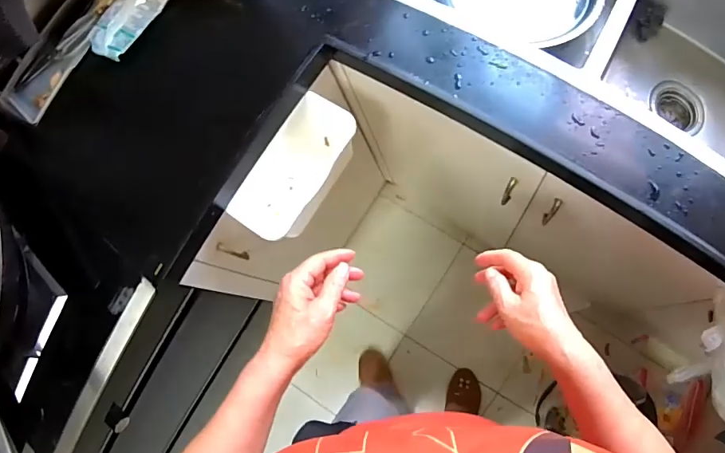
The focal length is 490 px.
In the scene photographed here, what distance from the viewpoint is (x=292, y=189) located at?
0.790m

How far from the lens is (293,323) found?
17.54 inches

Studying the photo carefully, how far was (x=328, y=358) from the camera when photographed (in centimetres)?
136.6

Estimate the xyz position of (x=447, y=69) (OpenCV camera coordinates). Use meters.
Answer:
(0.109, -0.204, 0.606)

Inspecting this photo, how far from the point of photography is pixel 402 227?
1.308 m

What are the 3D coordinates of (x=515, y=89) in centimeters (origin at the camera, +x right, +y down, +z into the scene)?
(19.1, -17.2, 58.0)

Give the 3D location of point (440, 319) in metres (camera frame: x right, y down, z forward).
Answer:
(0.205, 0.245, 1.271)

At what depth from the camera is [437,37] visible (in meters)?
0.617

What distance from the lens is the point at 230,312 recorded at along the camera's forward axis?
84.8 cm

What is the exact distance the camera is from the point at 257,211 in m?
0.772

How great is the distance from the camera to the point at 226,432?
0.401 m

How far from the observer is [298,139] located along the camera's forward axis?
0.773 m
